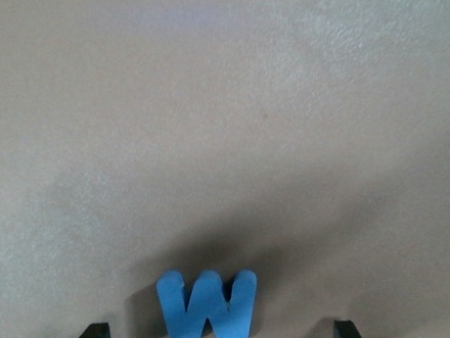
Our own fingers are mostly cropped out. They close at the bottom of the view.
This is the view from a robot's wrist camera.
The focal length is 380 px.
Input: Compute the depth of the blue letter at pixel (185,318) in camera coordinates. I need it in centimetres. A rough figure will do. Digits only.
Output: 15
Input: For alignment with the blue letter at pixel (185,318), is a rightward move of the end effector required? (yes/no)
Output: no
